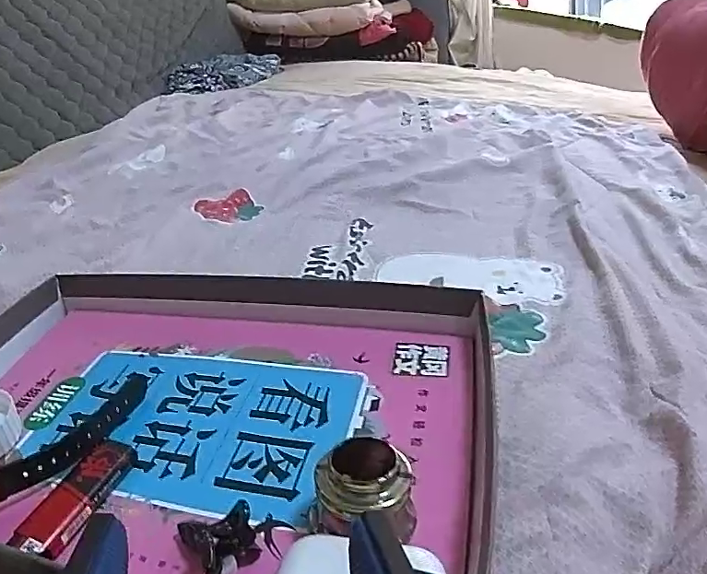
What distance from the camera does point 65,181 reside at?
65.4 centimetres

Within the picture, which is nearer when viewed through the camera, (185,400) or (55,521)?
(55,521)

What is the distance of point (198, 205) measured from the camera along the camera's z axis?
1.875 ft

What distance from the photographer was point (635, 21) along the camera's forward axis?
296.1 cm

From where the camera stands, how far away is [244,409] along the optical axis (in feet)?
0.913

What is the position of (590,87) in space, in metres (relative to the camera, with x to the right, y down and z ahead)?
(0.700, -0.589, 1.474)

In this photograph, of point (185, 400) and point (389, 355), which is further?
point (389, 355)

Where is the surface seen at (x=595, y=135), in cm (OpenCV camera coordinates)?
(39.2, -24.9, 82.7)

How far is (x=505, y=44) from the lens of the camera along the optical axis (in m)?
2.609

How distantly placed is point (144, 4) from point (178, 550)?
1463 millimetres

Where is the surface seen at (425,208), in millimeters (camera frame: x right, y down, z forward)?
(71, -77, 549)

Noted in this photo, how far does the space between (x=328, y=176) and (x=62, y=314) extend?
33.8cm

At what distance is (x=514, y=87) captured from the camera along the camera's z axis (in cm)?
134.5

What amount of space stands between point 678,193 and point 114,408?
65.6 centimetres

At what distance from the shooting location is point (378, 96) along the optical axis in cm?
100.1

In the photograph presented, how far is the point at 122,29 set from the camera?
119.8cm

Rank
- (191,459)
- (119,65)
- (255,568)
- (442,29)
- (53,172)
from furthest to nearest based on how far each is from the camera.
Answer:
(442,29), (119,65), (53,172), (191,459), (255,568)

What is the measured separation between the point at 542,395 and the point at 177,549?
0.678ft

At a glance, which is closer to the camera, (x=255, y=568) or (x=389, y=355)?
(x=255, y=568)

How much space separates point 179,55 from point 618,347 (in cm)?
144.4

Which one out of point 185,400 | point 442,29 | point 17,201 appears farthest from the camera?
point 442,29

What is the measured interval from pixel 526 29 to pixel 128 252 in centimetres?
268.2

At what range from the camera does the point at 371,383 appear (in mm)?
300
